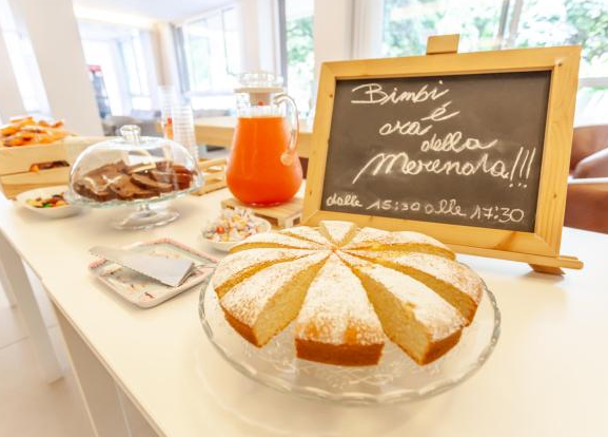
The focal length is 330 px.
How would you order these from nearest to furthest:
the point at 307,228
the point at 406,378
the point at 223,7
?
the point at 406,378, the point at 307,228, the point at 223,7

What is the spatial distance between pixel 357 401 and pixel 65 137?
1157mm

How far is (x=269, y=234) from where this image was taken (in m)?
0.44

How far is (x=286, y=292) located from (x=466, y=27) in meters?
3.46

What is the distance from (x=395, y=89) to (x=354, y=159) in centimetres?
13

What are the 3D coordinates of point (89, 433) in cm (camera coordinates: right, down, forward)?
(-67, 67, 103)

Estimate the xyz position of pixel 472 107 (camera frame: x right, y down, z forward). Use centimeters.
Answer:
(26, -17, 51)

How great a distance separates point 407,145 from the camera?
0.54 meters

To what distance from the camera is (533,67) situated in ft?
1.53

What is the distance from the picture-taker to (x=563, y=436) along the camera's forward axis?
0.88 feet

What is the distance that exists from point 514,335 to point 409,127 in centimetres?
33

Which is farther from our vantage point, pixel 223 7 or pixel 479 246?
pixel 223 7

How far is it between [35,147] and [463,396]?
1101mm

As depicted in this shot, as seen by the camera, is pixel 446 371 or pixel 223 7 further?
pixel 223 7

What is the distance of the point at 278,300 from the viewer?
0.31 m

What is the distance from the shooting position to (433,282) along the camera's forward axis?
1.08ft

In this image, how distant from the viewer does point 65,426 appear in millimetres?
1053

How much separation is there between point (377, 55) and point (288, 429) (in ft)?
12.4

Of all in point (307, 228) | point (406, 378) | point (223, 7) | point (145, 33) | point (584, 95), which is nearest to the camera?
point (406, 378)

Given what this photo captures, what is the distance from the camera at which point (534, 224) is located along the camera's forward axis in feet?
1.53

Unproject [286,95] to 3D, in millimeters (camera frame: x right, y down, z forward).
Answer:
(-37, -253, 680)

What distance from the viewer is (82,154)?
78 cm

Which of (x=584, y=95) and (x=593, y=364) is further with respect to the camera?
(x=584, y=95)
